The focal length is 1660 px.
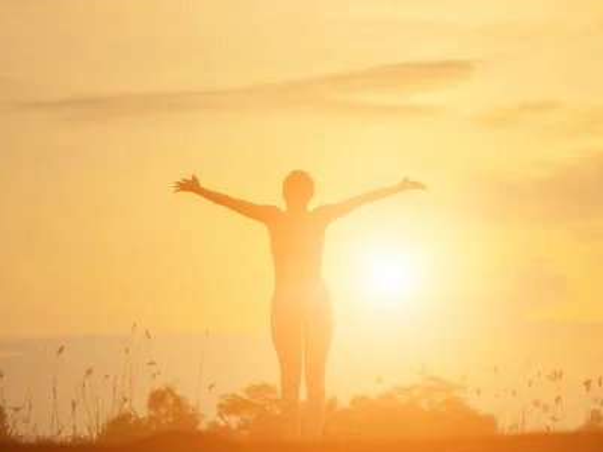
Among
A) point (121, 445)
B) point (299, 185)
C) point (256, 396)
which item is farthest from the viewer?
point (256, 396)

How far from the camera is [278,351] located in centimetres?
1807

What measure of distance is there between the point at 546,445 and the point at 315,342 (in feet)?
13.7

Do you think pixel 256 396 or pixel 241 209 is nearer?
pixel 241 209

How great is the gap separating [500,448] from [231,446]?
2.32m

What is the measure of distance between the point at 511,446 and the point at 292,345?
4.17 m

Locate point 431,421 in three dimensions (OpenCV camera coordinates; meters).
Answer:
(2.48, 3.72, 31.68)

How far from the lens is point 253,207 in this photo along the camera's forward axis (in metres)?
18.3

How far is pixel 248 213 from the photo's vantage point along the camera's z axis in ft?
60.3

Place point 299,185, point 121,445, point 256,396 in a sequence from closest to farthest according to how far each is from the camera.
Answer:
point 121,445 → point 299,185 → point 256,396

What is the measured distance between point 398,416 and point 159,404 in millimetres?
10483

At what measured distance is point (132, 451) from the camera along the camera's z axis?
14.2 metres

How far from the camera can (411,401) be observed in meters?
28.9

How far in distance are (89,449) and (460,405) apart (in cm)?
1432

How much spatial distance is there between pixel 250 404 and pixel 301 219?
1082 cm

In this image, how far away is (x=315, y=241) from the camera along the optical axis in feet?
59.5

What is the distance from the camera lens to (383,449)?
46.7 feet

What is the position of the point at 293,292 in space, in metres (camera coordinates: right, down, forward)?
(-0.08, 0.72, 18.00)

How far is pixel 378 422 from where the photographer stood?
96.4ft

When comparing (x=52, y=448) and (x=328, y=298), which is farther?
(x=328, y=298)

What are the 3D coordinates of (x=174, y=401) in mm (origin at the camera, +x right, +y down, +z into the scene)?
(-1601, 2211, 20951)

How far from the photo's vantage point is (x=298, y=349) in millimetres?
18052
